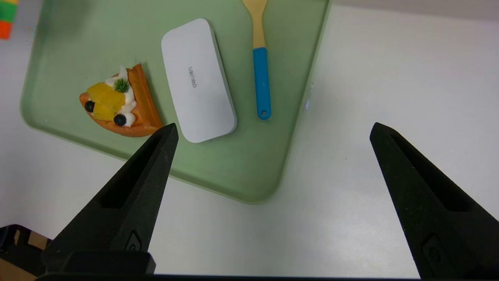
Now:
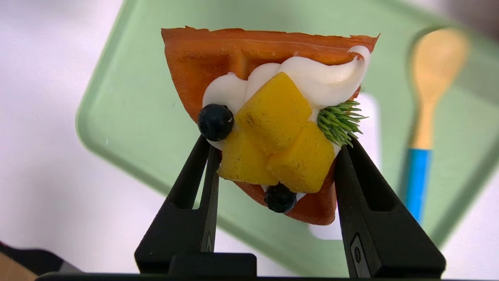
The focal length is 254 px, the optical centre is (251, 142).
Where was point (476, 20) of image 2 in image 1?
out of view
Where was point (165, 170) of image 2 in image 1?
[87, 130]
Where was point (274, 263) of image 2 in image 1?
[178, 183]
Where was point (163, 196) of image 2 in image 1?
[87, 149]
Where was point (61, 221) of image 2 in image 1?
[23, 195]
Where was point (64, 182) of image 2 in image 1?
[21, 162]
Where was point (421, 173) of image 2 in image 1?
[260, 65]
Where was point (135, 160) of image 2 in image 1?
[66, 129]
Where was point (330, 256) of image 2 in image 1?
[219, 163]
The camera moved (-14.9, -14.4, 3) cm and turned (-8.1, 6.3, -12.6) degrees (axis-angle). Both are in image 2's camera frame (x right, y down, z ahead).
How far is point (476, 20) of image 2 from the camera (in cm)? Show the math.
In image 1: out of view, so can't triangulate
Estimated depth ≈ 22.3 cm
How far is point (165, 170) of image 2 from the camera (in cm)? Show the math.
In image 1: (87, 130)
Lens distortion: small
Corrected for the turn = (87, 130) rotated by (8.1, -6.3, 12.6) degrees = (51, 48)
Parallax in y = 48 − 170 = -122 px
Pixels from centre = 48 − 142 = -94 px
Depth = (focal length × move down − pixels from centre × move ahead) ÷ parallax = (254 × (-14.4) − (-94) × 3) ÷ (-122) = (-3657.6 − (-282)) ÷ (-122) = -3375.6 ÷ (-122) = 27.7 cm
